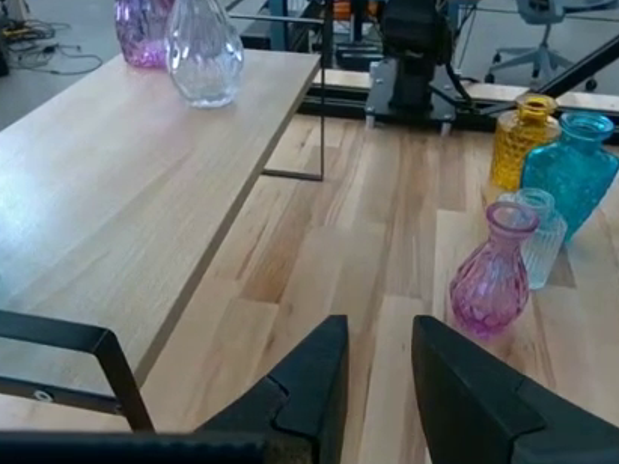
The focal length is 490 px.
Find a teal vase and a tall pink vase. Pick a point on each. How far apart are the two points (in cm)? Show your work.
Teal vase: at (571, 167), depth ≈ 44.5 cm
Tall pink vase: at (149, 21), depth ≈ 43.5 cm
Gap in the image plane ≈ 40.5 cm
Depth gap = 44.5 − 43.5 = 1.0 cm
Distance = √(gap in the image plane² + depth gap²) = √(40.5² + 1.0²) = 40.5 cm
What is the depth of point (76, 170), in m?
0.314
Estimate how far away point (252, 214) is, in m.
0.529
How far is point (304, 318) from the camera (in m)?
0.418
